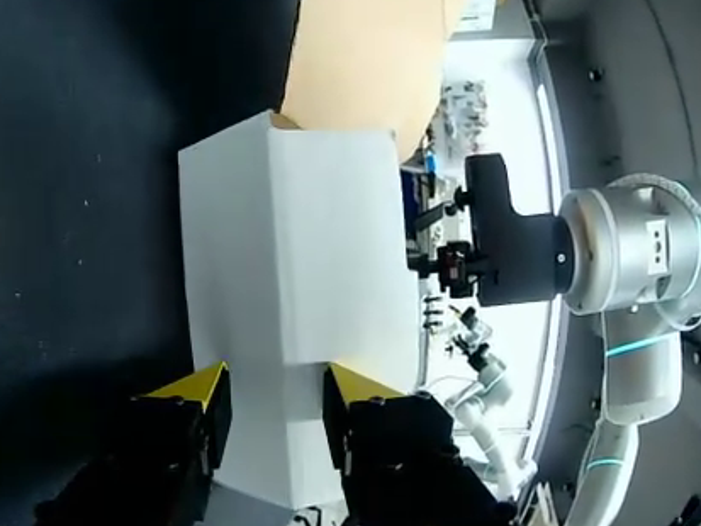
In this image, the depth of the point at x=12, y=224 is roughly 5.4 cm.
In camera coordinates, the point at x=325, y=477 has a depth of 11.6 cm.
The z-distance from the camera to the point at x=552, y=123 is 410.3 cm.
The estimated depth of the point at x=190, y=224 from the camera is 11.4 cm.
